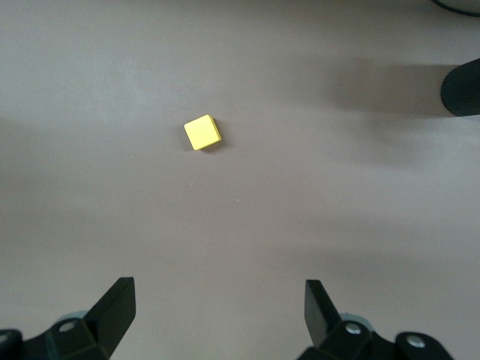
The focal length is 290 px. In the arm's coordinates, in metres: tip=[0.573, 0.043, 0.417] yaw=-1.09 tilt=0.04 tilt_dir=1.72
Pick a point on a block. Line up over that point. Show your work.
Block: at (203, 132)
Spot straight below the gripper: (241, 189)
Offset right in the picture ≈ -0.065 m
Offset up in the picture ≈ 0.109 m
Picture right, in the arm's axes = (cos(yaw), sin(yaw)) = (cos(-1.09), sin(-1.09)) = (0.462, -0.887)
Picture up, in the arm's axes = (-sin(yaw), cos(yaw)) = (0.887, 0.462)
Move = offset right · picture right + offset up · picture up = -0.065 · (0.462, -0.887) + 0.109 · (0.887, 0.462) = (0.067, 0.108) m
New position = tip + move = (0.573, 0.043) + (0.067, 0.108) = (0.640, 0.151) m
Distance to move = √(0.067² + 0.108²) = 0.127 m
Lined up already (within 0.02 m)? 0.127 ≥ 0.02, so no
